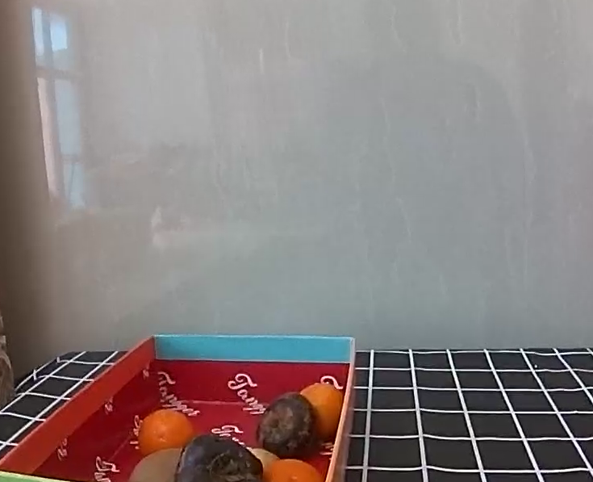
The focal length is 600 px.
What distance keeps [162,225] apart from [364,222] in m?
0.223

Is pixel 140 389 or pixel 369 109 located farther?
pixel 369 109

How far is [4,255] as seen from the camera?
0.696 metres

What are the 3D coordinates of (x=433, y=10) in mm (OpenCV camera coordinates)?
(148, -252, 606)

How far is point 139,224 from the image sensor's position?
0.671 meters

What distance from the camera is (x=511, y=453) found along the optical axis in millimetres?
383

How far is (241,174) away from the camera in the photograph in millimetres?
651

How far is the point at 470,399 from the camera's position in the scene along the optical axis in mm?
479

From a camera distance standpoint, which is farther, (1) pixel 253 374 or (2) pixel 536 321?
(2) pixel 536 321

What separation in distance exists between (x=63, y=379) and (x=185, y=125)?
0.300m

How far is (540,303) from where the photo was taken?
0.625 meters

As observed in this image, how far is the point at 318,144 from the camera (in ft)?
2.092

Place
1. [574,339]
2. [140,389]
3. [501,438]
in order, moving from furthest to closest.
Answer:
[574,339] → [140,389] → [501,438]

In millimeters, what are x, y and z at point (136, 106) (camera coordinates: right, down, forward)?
(-175, -157, 655)

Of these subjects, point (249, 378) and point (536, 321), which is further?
point (536, 321)

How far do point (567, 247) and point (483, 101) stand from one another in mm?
179

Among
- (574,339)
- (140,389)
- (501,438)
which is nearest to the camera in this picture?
(501,438)

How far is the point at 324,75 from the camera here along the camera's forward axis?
628mm

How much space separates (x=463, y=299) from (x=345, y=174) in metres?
0.183

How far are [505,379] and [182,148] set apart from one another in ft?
1.347

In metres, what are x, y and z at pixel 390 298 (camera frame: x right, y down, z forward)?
(0.101, 0.060, 0.647)

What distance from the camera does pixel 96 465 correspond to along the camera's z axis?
36.4 centimetres

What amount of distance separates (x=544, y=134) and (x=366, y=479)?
429mm
